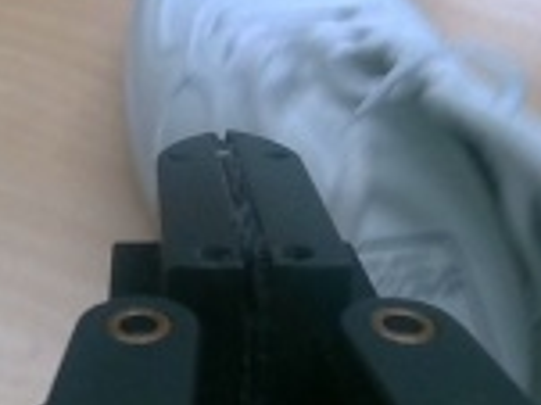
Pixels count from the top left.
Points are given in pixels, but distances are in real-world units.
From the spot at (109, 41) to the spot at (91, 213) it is 8.2 cm.
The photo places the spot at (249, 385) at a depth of 8.2 cm.
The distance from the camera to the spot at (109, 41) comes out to 30.0 cm.
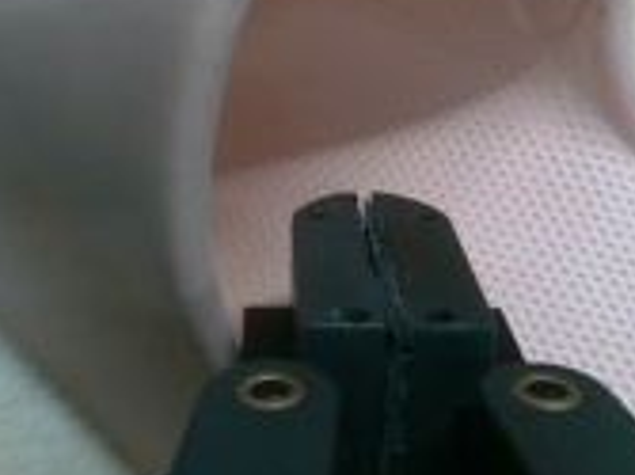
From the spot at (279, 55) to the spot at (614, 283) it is 7.4 cm.
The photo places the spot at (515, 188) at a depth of 15.2 cm.
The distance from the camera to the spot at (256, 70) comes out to 15.7 cm.
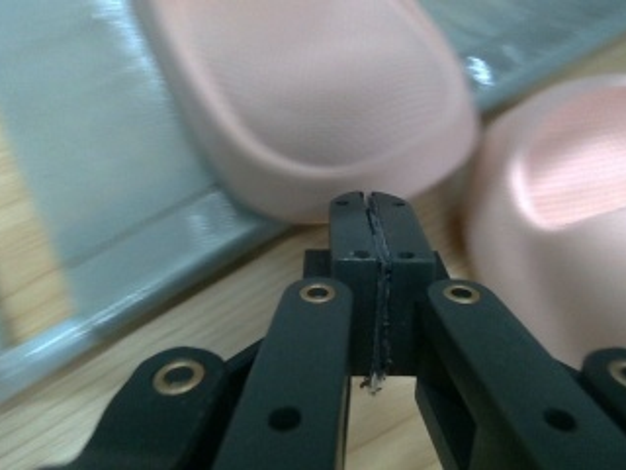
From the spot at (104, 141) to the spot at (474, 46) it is 15.5 cm.
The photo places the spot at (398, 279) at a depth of 7.8 cm.
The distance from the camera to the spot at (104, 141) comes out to 16.4 cm.
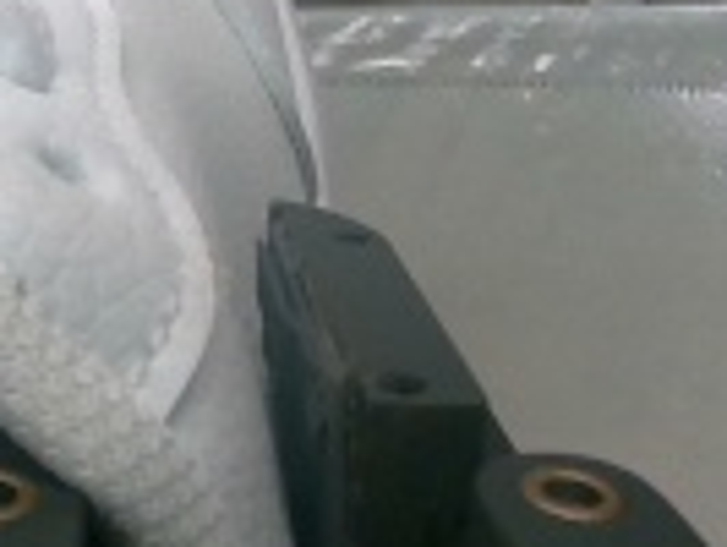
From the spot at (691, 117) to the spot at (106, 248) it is 23.3 cm.
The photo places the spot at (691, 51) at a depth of 31.0 cm.
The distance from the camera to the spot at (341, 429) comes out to 7.9 cm.
